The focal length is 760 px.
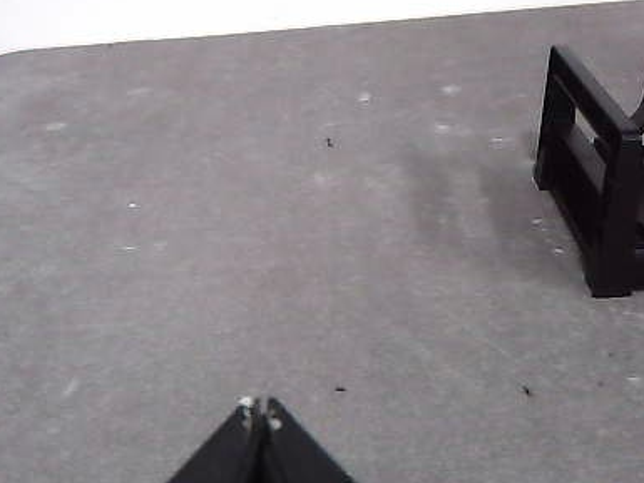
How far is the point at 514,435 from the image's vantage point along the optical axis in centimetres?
28.7

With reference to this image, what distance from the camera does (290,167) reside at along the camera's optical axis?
492mm

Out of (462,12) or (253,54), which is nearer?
(253,54)

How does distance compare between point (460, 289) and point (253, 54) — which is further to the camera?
point (253, 54)

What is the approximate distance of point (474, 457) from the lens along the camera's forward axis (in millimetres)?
278

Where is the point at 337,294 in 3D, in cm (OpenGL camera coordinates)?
(0.7, -2.6, -36.9)

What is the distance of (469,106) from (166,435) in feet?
1.19

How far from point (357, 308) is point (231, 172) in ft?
0.55

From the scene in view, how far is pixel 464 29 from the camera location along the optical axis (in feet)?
2.35

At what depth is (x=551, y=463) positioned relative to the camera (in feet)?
0.90

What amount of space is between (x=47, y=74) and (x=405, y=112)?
1.141ft

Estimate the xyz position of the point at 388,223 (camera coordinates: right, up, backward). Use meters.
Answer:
(0.037, 0.010, -0.426)

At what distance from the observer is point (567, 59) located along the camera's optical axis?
0.40 metres

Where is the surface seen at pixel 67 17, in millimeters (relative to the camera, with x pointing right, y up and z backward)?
(-252, 223, -748)

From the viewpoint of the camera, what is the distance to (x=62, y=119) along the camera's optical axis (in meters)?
0.59

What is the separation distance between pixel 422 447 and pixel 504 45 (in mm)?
468

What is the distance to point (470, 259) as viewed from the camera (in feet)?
1.28

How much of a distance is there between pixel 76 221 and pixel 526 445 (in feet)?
0.94

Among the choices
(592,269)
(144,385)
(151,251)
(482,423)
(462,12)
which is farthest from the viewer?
(462,12)

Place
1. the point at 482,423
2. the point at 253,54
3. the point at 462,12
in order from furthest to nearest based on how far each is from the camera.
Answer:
the point at 462,12
the point at 253,54
the point at 482,423

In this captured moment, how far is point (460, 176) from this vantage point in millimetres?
469

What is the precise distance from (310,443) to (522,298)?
0.879 ft

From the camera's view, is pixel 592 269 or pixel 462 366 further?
pixel 592 269
